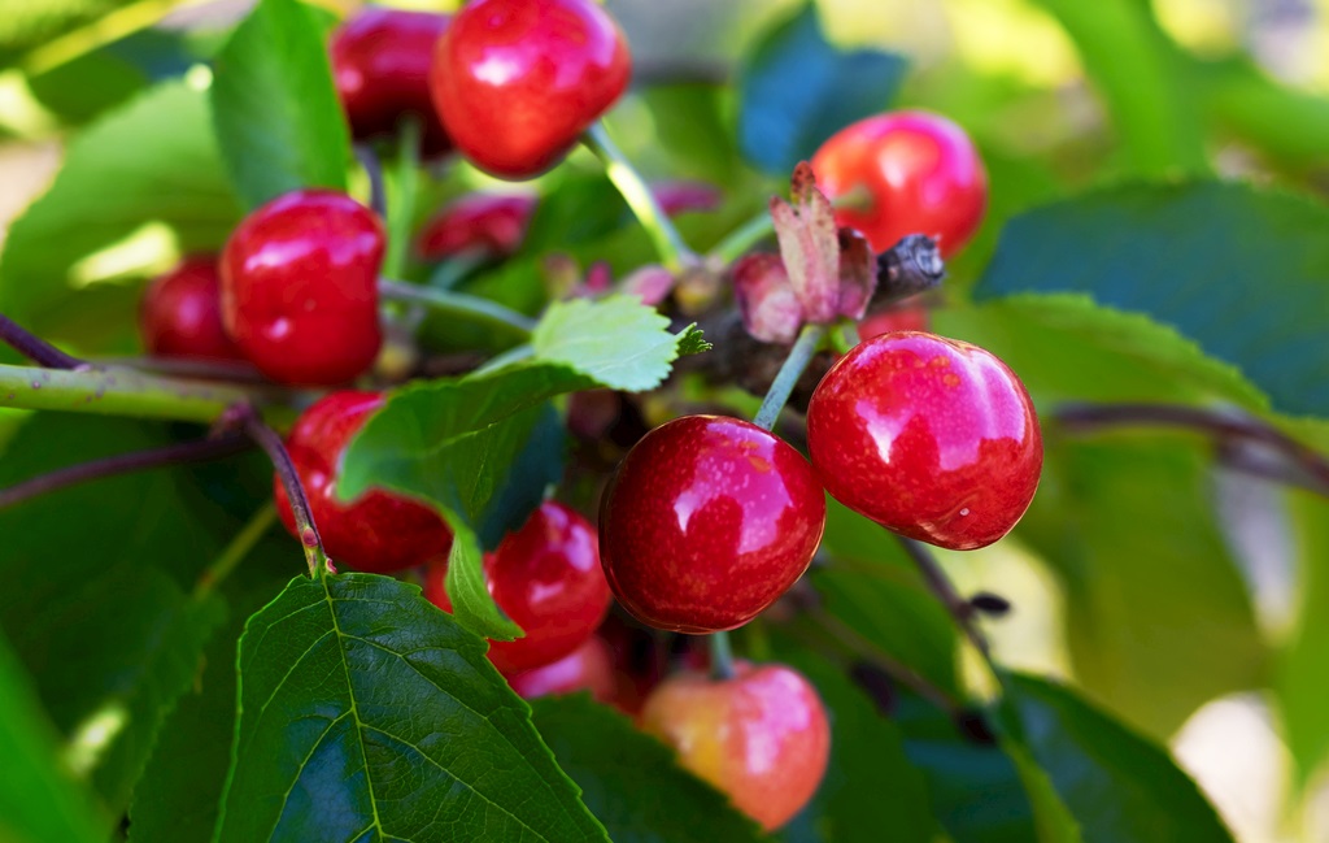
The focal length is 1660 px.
Q1. Camera distance of the green stem at pixel (458,305)? Roughly is fine.
A1. 197 mm

Q2. What's the distance to the ripe red cherry at pixel (928,439) from the camera position? Roughly is fine.
A2. 147 mm

Q3. For the spot at pixel (60,647) and the spot at pixel (351,620), whose distance to the camera is larger?
A3. the spot at pixel (60,647)

Q4. Quick one: depth of the spot at pixel (1188,231)? Roughly is fine.
A4. 236 mm

Q5. How far does the camera sit from the spot at pixel (181,168)? Roughly is fine.
A5. 240 mm

